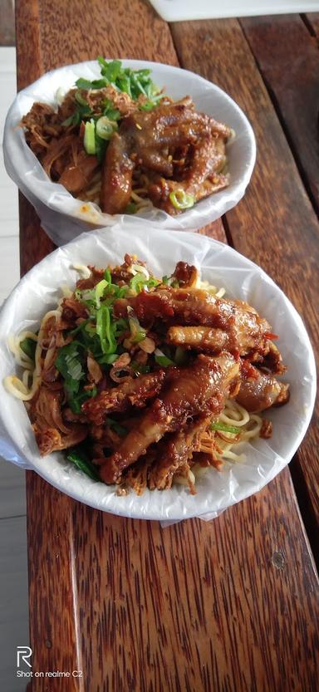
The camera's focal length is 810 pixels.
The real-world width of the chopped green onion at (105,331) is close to 0.9 centimetres.
